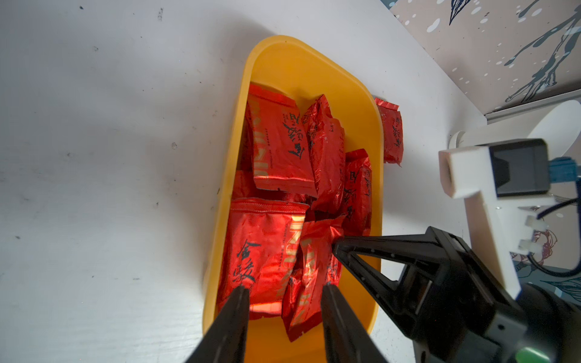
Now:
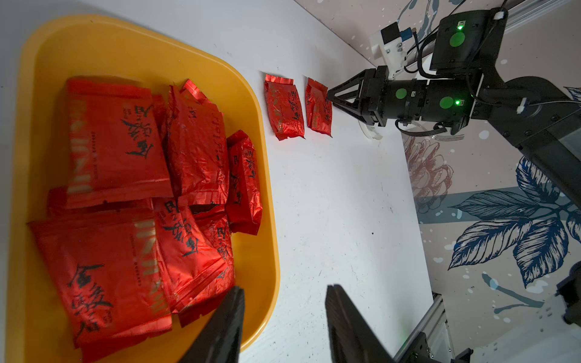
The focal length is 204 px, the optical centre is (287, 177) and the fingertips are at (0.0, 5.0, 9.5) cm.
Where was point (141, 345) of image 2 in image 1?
[253, 321]
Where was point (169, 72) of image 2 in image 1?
[313, 87]
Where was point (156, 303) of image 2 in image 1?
[281, 288]
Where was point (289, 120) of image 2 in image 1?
[391, 145]
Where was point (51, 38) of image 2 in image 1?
[262, 53]
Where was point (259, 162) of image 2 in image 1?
[374, 183]
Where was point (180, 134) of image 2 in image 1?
[322, 145]
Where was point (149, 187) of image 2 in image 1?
[302, 184]
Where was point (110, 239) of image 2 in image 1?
[272, 224]
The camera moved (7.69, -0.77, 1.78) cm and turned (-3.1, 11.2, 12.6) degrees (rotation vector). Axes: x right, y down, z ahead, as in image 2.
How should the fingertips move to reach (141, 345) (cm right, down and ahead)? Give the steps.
In image 1: (253, 321)
Lens distortion: small
Corrected for the turn = (253, 321) rotated by (3.1, -11.2, -12.6) degrees = (244, 318)
Disparity in x = 244 − 141 = 103 px
Pixels from centre = 244 − 287 = -43 px
Depth = (focal length × move right − pixels from centre × move ahead) / disparity = (204 × 7.69 − (-43) × 1.78) / 103 = (1568.76 − (-76.54)) / 103 = 1645.3 / 103 = 16.0 cm
Right of the camera ≈ -11.5 cm
Down from the camera ≈ 12.4 cm
From the fingertips = (right, down, depth) − fingertips = (-11.5, 12.4, 16.0) − (0.0, 5.0, 9.5) = (-11.5, 7.4, 6.5) cm
Is that point where the fingertips would close? no
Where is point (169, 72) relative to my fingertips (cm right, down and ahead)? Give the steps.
In image 1: (313, 87)
Lens distortion: small
Corrected for the turn = (313, 87) rotated by (3.1, -11.2, -12.6) degrees = (251, 74)
Disparity in x = 251 − 169 = 82 px
Pixels from centre = 251 − 287 = -36 px
Depth = (focal length × move right − pixels from centre × move ahead) / disparity = (204 × 7.69 − (-36) × 1.78) / 82 = (1568.76 − (-64.08)) / 82 = 1632.84 / 82 = 19.9 cm
Right of the camera ≈ -11.5 cm
Down from the camera ≈ -9.6 cm
From the fingertips = (right, down, depth) − fingertips = (-11.5, -9.6, 19.9) − (0.0, 5.0, 9.5) = (-11.5, -14.6, 10.4) cm
Is that point where the fingertips would close? no
